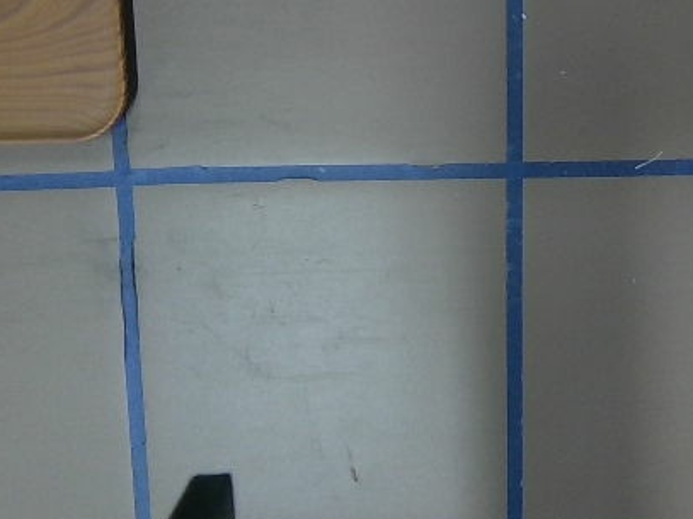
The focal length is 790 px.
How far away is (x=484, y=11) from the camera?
1.497 ft

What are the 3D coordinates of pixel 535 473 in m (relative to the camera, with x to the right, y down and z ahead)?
(0.121, 0.137, 0.508)

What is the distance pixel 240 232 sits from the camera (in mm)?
496

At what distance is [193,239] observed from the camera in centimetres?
50.0

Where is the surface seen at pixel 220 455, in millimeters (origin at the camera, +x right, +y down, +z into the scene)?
(-80, 125, 526)

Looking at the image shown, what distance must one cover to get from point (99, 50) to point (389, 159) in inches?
7.32

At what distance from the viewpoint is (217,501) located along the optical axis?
14.0 centimetres

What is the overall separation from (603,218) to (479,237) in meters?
0.077

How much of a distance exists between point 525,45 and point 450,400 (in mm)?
227

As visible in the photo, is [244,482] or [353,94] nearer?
[353,94]

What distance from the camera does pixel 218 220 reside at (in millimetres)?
496

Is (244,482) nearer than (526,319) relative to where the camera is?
No

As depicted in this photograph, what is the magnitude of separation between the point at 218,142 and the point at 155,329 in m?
0.126

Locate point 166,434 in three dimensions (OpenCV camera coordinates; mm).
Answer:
(-115, 112, 526)

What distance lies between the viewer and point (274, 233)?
494mm

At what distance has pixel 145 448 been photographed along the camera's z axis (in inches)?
20.85

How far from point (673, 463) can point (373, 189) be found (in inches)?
10.20

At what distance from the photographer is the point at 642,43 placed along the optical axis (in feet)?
1.478

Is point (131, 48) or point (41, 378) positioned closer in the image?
point (131, 48)

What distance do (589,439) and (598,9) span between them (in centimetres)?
26.9

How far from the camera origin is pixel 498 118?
0.468 metres
